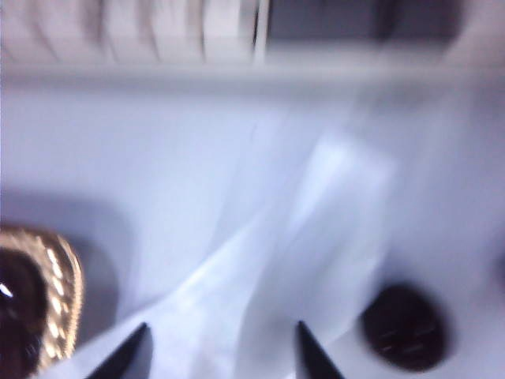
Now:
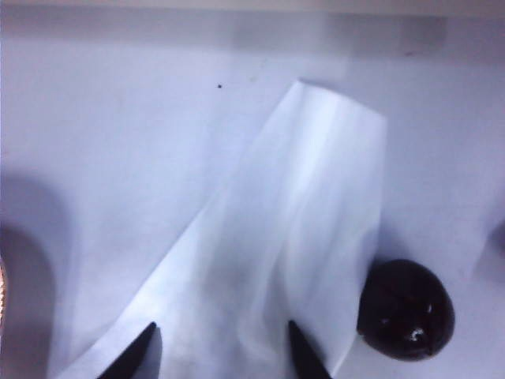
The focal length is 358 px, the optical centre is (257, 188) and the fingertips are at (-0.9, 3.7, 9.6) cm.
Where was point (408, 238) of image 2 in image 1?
[414, 264]
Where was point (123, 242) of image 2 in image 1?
[171, 254]
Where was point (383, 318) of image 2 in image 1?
[385, 333]
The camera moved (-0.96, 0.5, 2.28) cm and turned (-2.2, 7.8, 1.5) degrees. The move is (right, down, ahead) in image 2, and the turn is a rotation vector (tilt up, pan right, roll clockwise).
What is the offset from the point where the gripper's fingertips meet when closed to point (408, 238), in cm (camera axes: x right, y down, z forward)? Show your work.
In image 1: (414, 264)
Lens distortion: small
Corrected for the turn = (414, 264) rotated by (2.2, -7.8, -1.5) degrees = (360, 243)
Parallax in x = 360 - 408 = -48 px
Pixels from centre = 360 - 257 = 103 px
Depth = (focal length * move right - pixels from centre * move ahead) / parallax = (358 * (-0.96) - 103 * 2.28) / (-48) = (-343.68 - 234.84) / (-48) = -578.52 / (-48) = 12.1 cm
Right of the camera = (x - centre x) * depth / focal length = (408 - 257) * 12.1 / 358 = 5.1 cm
Down from the camera = (y - centre y) * depth / focal length = (238 - 188) * 12.1 / 358 = 1.7 cm
From the fingertips = (right, down, depth) - fingertips = (5.1, 1.7, 12.1) - (-0.9, 3.7, 9.6) = (6.0, -2.0, 2.5) cm
Would closing now pinch that exact spot? no
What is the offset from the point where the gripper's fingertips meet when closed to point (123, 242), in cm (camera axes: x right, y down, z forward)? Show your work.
In image 1: (171, 254)
Lens distortion: small
Corrected for the turn = (171, 254) rotated by (2.2, -7.8, -1.5) degrees = (120, 245)
Parallax in x = 120 - 123 = -3 px, too small to triangulate
Depth: about 12.8 cm
Right of the camera = (x - centre x) * depth / focal length = (123 - 257) * 12.8 / 358 = -4.8 cm
Down from the camera = (y - centre y) * depth / focal length = (242 - 188) * 12.8 / 358 = 1.9 cm
From the fingertips = (right, down, depth) - fingertips = (-4.8, 1.9, 12.8) - (-0.9, 3.7, 9.6) = (-3.9, -1.8, 3.2) cm
Would closing now pinch that exact spot? no
